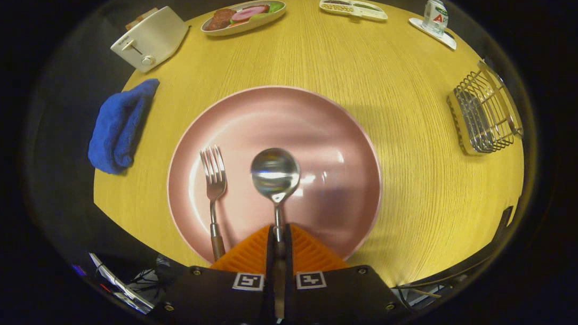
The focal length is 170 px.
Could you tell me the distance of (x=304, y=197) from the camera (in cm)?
14.4

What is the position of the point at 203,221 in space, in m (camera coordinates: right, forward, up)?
(-0.084, 0.149, -0.068)

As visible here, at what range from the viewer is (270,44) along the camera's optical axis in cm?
20.6

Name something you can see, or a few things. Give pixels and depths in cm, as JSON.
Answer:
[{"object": "pink plate", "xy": [340, 120], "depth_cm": 13.3}, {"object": "worktop", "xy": [415, 82], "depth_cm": 16.0}]

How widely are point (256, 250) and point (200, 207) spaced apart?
0.282ft

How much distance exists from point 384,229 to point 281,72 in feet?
0.746

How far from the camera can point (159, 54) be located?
21.5 cm

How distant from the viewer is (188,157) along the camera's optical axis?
159 millimetres

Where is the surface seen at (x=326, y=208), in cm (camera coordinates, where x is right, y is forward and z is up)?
(3.1, 13.9, -4.4)

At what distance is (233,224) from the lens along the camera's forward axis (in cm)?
14.8

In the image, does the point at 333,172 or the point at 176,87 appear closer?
the point at 333,172

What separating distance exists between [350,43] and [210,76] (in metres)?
0.216

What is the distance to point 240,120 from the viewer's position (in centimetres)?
16.2

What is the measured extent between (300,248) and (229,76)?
0.779 feet

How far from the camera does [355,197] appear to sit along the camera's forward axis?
133mm

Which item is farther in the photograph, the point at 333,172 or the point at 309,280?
the point at 333,172

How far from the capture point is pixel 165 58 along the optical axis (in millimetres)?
236

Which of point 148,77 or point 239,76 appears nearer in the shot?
point 239,76
